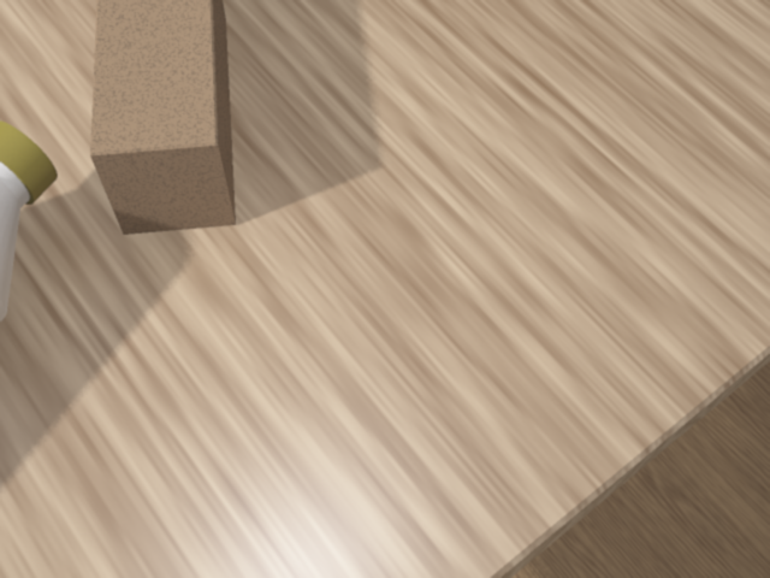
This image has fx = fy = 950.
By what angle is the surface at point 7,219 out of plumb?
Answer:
10 deg
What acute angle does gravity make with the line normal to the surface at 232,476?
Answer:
0 deg
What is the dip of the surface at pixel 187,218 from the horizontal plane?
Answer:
90 deg
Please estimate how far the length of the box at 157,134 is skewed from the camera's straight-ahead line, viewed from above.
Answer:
8 deg
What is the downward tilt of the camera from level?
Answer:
61 deg
